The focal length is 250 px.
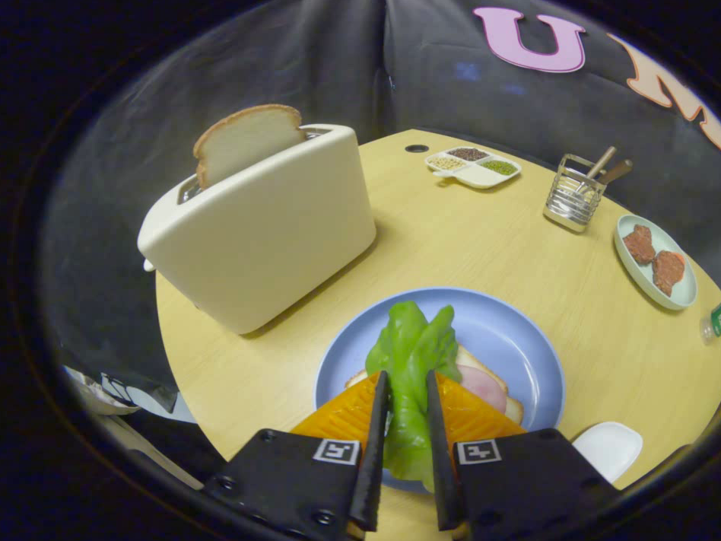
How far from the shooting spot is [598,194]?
7.91 inches

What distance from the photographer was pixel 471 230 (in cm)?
31.6

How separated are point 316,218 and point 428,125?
69.0 cm

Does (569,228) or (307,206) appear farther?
(569,228)

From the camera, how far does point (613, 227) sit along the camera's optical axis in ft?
0.850

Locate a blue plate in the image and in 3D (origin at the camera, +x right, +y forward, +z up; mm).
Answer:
(508, 332), at (133, 192, -65)

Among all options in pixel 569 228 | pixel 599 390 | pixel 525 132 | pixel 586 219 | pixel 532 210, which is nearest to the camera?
pixel 599 390

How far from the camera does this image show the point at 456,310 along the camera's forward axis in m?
0.221

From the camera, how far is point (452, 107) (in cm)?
54.9

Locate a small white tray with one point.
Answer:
(610, 447)

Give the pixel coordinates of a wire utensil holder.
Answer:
(575, 197)

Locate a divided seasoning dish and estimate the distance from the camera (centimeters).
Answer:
(473, 165), 39.9 centimeters

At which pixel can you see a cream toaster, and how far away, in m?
[265, 232], 0.197 m

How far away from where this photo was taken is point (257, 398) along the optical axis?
21.8cm

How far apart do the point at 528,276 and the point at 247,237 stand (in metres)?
0.301

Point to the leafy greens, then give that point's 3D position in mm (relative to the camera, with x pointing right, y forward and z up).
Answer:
(408, 354), at (27, 138, -57)

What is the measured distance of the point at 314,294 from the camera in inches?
11.43

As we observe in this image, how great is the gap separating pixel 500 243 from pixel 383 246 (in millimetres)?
156

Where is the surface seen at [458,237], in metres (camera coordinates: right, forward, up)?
(0.128, 0.311, 0.051)

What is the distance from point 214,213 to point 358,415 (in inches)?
6.75

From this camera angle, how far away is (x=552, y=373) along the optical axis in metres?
0.146

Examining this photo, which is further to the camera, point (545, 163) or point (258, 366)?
point (545, 163)

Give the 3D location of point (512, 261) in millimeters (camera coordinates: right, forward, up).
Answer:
(187, 268, 15)
